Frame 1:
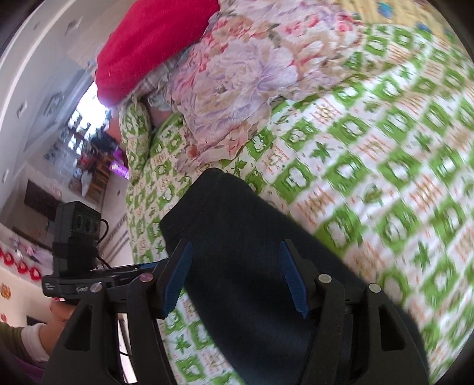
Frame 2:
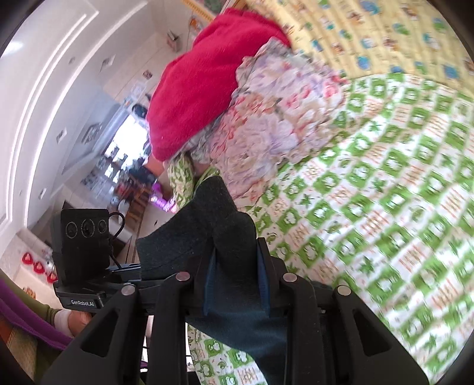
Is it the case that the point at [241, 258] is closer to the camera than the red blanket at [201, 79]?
Yes
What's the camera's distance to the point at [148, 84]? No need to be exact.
Approx. 222 cm
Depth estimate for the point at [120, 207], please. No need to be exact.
Approx. 387 cm
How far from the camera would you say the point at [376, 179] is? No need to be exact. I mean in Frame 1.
Approx. 14 cm
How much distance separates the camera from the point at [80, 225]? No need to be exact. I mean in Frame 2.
Approx. 14 cm
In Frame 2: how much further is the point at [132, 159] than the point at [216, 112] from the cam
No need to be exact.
Approx. 365 cm
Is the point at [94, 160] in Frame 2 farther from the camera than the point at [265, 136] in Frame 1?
Yes
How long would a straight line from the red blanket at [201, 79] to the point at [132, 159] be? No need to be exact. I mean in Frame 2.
Approx. 453 cm
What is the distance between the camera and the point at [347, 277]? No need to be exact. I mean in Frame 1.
Approx. 12 cm
